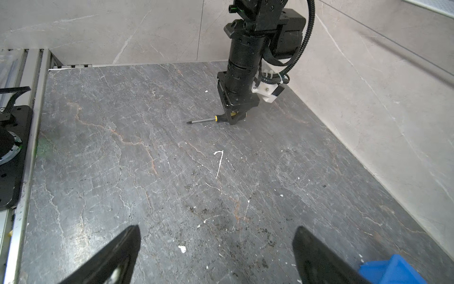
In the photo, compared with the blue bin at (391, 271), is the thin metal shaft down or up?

Up

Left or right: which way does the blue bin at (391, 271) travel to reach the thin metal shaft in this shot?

Left

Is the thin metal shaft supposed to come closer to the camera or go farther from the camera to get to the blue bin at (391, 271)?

Closer

